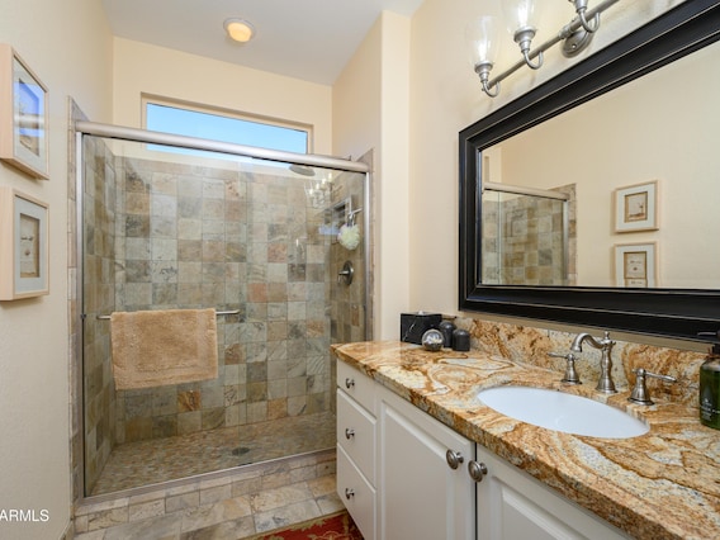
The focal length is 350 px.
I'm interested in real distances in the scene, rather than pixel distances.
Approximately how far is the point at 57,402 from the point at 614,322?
6.21 ft

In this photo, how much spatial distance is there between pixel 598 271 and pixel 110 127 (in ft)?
6.64

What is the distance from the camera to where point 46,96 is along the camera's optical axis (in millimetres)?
1196

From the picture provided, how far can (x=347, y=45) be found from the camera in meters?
2.20

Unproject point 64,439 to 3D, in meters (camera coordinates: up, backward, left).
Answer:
(-0.65, -1.35, 1.14)

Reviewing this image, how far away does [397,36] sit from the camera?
6.39 ft

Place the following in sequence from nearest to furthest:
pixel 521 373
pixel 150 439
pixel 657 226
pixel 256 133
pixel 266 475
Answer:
pixel 657 226 → pixel 521 373 → pixel 266 475 → pixel 150 439 → pixel 256 133

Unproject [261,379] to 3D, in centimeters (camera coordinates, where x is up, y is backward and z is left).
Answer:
(-74, -237, 67)

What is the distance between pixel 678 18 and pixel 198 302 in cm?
235

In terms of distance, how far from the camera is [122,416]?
6.57 feet

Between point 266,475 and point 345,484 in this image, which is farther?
point 266,475

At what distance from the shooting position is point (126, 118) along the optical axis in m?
2.18

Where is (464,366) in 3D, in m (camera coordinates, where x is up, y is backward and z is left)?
(-0.34, -1.20, -0.36)

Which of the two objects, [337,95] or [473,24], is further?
[337,95]

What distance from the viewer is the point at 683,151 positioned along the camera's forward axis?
2.71 ft

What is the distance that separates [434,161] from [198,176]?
1412 mm

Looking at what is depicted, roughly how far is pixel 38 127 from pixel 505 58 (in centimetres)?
165

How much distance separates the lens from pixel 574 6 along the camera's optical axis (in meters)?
1.01

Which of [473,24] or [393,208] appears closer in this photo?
[473,24]

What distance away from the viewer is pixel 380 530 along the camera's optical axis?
1.15 meters

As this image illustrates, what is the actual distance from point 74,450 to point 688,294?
215cm

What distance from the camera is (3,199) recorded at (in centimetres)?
94

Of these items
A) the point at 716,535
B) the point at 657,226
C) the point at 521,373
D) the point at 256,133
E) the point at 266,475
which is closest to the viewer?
the point at 716,535
